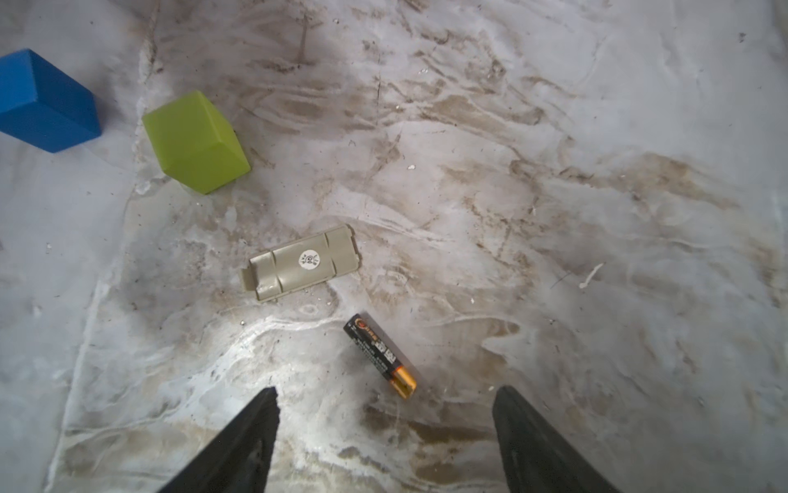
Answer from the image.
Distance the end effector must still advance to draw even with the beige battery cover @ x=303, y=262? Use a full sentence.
To be level with the beige battery cover, the gripper must still advance 6.5cm.
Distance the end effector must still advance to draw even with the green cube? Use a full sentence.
To be level with the green cube, the gripper must still advance 7.4cm.
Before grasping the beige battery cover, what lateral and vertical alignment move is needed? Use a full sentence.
To line the gripper up with the beige battery cover, it should move 4.3cm left and 1.4cm up.
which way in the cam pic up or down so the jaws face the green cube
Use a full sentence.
Judging by the wrist camera, the tool tip reaches alignment with the green cube by moving up.
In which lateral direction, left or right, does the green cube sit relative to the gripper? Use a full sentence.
Relative to my fingers, the green cube is on my left.
